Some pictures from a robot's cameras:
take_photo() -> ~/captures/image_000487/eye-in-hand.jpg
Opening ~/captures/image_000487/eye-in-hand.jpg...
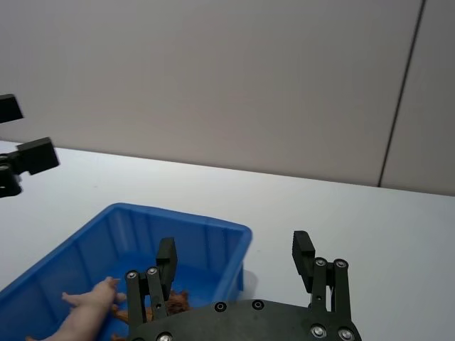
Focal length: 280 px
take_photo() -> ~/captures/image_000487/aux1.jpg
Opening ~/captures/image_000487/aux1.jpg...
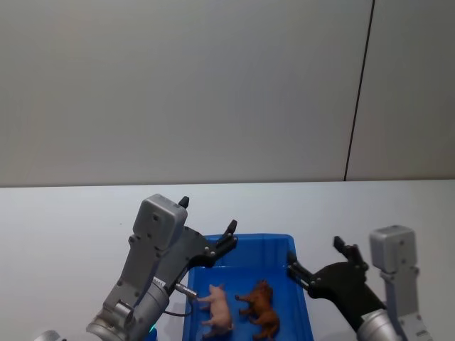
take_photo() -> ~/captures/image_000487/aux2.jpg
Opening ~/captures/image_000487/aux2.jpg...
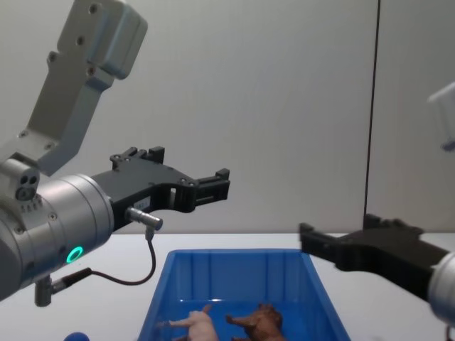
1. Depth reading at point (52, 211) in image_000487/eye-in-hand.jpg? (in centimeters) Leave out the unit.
46.1
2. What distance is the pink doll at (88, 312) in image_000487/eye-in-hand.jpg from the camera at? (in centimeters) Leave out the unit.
25.5
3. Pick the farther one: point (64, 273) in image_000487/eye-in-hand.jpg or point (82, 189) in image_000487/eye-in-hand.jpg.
point (82, 189) in image_000487/eye-in-hand.jpg
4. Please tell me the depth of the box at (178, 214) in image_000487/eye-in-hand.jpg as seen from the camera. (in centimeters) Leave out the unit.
31.7
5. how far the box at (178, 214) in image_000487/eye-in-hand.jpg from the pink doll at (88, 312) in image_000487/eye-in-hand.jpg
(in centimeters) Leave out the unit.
12.6
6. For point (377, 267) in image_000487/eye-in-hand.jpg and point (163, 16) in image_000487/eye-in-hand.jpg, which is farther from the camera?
point (163, 16) in image_000487/eye-in-hand.jpg
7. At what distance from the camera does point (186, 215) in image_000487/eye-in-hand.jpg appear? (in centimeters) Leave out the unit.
31.4
